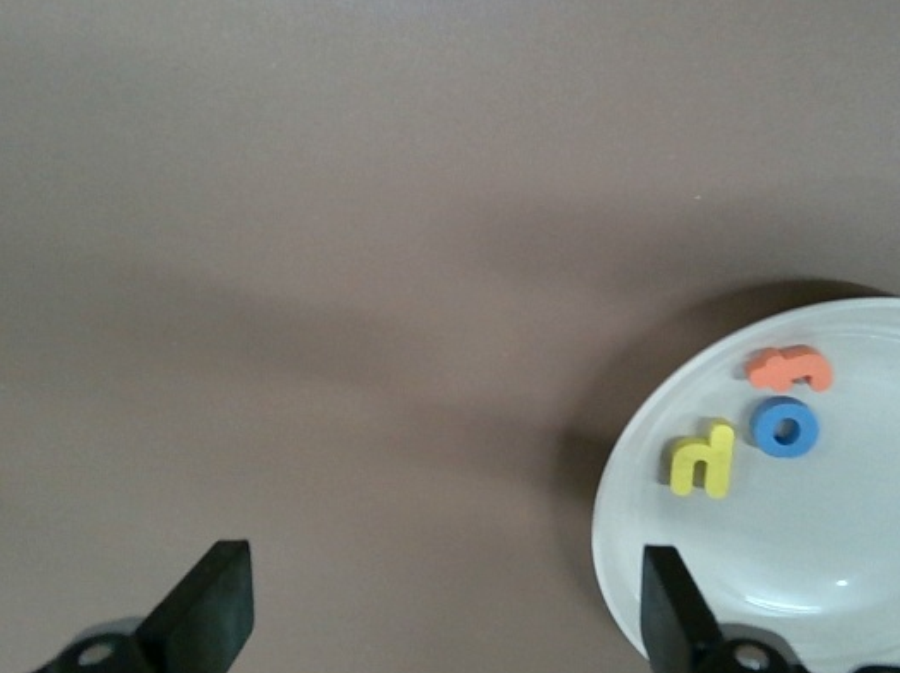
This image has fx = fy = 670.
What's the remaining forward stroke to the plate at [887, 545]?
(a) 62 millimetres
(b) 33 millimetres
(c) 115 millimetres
(c) 115 millimetres
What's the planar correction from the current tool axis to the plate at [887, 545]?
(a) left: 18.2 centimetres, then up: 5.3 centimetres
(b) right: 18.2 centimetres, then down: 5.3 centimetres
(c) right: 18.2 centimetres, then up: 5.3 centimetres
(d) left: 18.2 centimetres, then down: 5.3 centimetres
(b) right: 18.2 centimetres, then down: 5.3 centimetres
